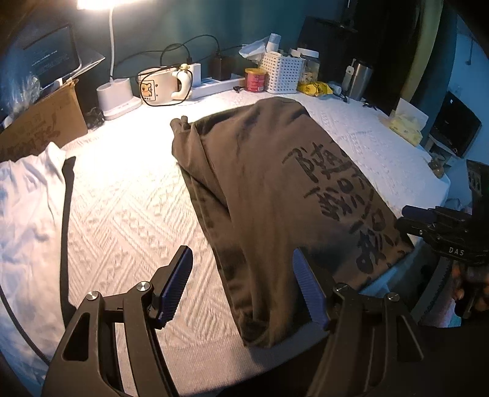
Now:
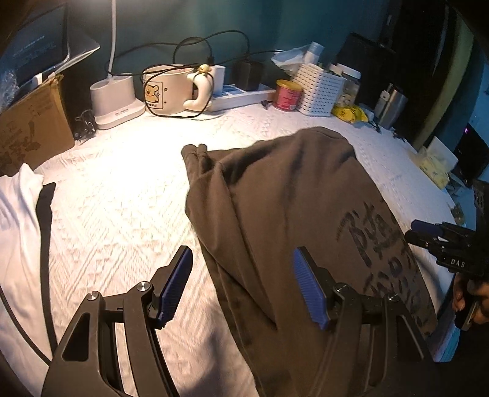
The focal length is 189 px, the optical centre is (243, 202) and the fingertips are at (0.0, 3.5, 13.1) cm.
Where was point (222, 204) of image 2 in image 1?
[195, 144]
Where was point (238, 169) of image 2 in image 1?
[207, 125]
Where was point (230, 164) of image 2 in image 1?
[201, 122]
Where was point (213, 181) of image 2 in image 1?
[190, 134]
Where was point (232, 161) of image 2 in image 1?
[202, 121]
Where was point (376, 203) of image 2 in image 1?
[326, 143]
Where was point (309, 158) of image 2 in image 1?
[263, 116]
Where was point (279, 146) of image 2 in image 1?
[240, 111]
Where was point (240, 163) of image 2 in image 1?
[208, 122]
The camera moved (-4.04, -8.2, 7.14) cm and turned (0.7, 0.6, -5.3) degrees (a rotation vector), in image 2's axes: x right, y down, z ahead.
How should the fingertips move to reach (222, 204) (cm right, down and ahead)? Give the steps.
Same point in image 1: (195, 144)
Lens distortion: too large to triangulate
Depth ≈ 16.5 cm
Right of the camera = (x - centre x) × depth / focal length = (222 - 243) × 16.5 / 189 = -1.8 cm
Down from the camera = (y - centre y) × depth / focal length = (204 - 202) × 16.5 / 189 = 0.2 cm
From the fingertips = (right, down, depth) - fingertips = (-1.8, 0.2, 16.5) - (0.0, 3.5, 13.1) = (-1.8, -3.3, 3.4) cm
Between the fingers? no
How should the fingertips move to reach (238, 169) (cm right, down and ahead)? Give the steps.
Same point in image 1: (207, 125)
Lens distortion: too large to triangulate
Depth ≈ 19.3 cm
Right of the camera = (x - centre x) × depth / focal length = (238 - 243) × 19.3 / 189 = -0.5 cm
Down from the camera = (y - centre y) × depth / focal length = (169 - 202) × 19.3 / 189 = -3.4 cm
From the fingertips = (right, down, depth) - fingertips = (-0.5, -3.4, 19.3) - (0.0, 3.5, 13.1) = (-0.5, -6.9, 6.2) cm
Between the fingers? no
